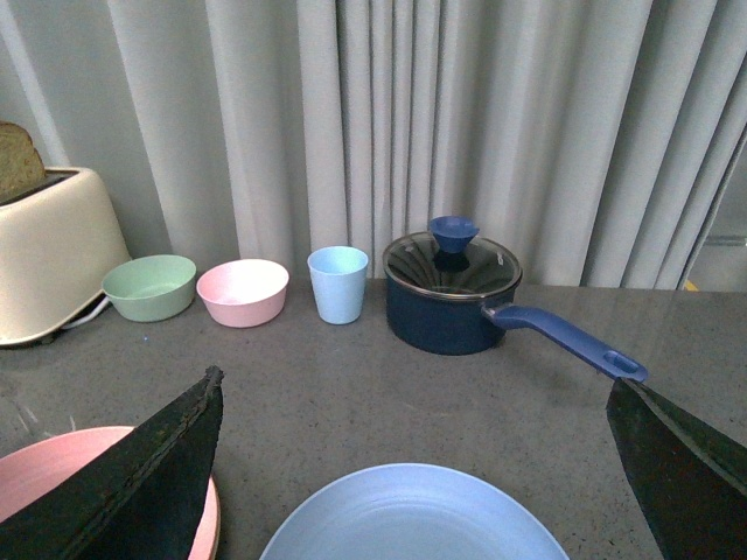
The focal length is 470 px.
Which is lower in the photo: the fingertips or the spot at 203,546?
The spot at 203,546.
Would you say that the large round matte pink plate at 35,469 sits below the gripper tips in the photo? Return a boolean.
True.
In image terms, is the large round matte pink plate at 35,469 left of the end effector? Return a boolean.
True
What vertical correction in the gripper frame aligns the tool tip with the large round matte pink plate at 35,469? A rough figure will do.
Down by 10 inches.
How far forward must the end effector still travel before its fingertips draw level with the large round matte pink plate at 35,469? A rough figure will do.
7 inches.
